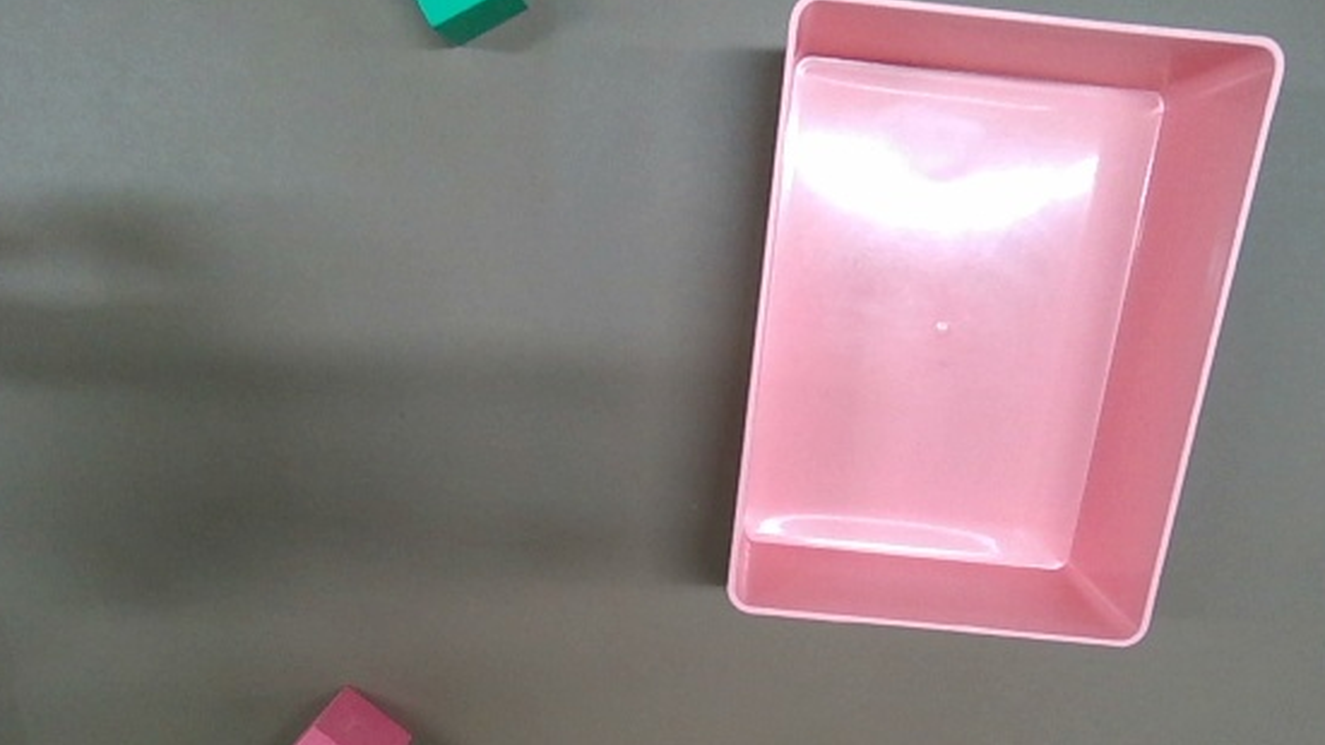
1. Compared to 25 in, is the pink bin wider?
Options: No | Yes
No
